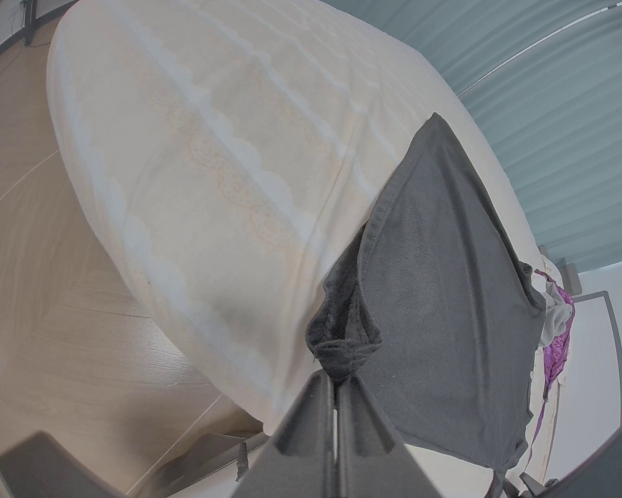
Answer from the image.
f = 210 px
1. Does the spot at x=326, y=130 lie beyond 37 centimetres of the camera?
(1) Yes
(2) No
2
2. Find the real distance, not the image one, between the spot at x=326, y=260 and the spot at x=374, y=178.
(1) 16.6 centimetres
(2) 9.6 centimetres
2
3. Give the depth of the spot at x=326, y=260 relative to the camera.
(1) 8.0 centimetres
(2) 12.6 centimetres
2
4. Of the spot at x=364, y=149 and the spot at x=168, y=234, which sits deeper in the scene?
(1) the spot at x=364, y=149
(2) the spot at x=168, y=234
1
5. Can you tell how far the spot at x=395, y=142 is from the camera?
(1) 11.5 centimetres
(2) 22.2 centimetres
2
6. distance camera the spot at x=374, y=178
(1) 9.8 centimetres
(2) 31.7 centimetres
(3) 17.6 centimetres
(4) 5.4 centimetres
3
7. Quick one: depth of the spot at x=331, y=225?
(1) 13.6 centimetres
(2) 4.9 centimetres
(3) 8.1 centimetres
1
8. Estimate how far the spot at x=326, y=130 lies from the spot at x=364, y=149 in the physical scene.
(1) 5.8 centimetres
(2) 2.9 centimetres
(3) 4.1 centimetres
3
